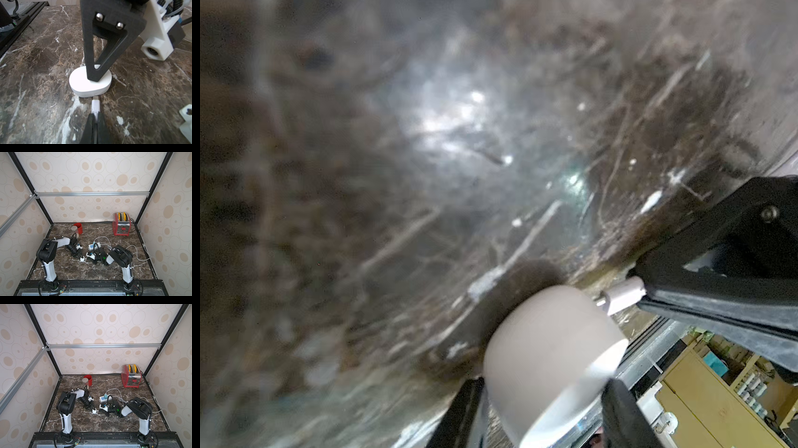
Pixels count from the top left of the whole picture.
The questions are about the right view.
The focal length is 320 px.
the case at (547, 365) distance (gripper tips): 1 inch
